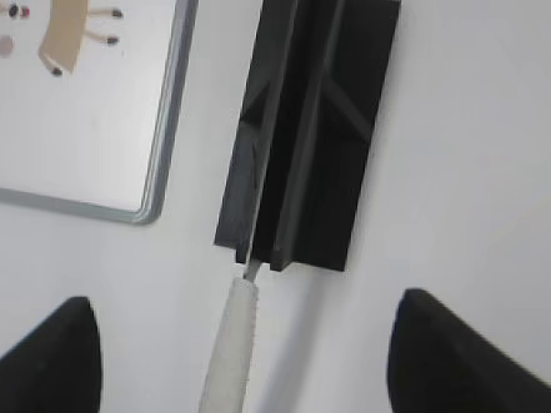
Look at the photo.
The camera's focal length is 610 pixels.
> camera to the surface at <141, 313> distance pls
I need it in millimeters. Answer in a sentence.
That's 365 millimetres.
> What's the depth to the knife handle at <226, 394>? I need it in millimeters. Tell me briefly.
Around 212 millimetres.
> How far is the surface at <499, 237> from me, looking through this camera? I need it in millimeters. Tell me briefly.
Looks like 347 millimetres.
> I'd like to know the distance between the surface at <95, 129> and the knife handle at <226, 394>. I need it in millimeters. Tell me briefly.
Around 206 millimetres, point to point.
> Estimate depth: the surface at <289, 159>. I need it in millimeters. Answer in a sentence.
That's 238 millimetres.
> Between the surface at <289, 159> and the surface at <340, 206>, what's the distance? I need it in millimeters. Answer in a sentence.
I get 119 millimetres.
